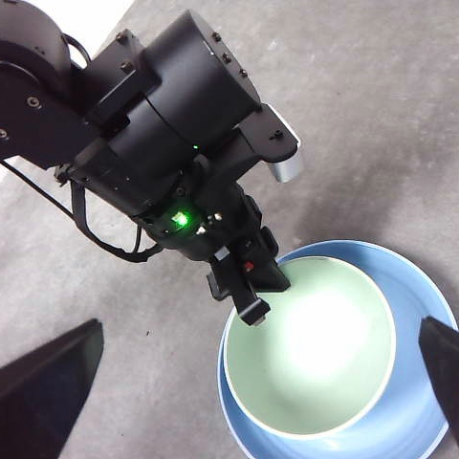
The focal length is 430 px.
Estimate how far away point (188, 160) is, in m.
0.25
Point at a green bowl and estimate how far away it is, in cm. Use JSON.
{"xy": [309, 370], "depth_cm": 34.7}
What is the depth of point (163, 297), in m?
0.47
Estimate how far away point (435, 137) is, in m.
0.43
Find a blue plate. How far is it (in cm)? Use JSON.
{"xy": [404, 426], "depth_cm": 31.4}
